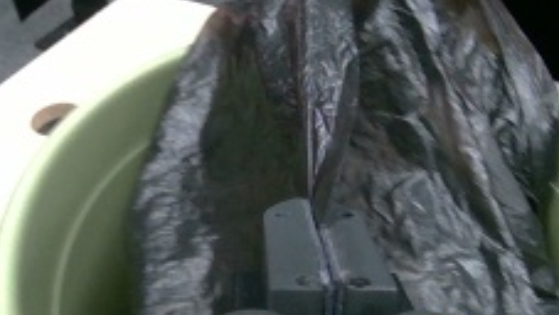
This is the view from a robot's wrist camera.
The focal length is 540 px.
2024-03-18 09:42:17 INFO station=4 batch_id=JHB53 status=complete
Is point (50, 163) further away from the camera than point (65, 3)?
nope

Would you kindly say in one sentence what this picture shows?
A close-up view shows a gripper pinching a crumpled, dark, shiny plastic bag or sheet beside a pale green rounded container.

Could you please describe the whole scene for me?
A grey, two-jawed gripper at the bottom of the view is closed on a crinkled, shiny dark plastic sheet or bag. Behind and to the left is a pale green, round-rimmed container, next to a white surface with a round hole in it. The top left corner shows a darker background.

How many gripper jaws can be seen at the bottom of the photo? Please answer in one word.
Two

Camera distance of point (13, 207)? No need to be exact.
approx. 16 cm

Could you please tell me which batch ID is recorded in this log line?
JHB53

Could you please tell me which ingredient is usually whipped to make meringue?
Egg whites, usually with sugar

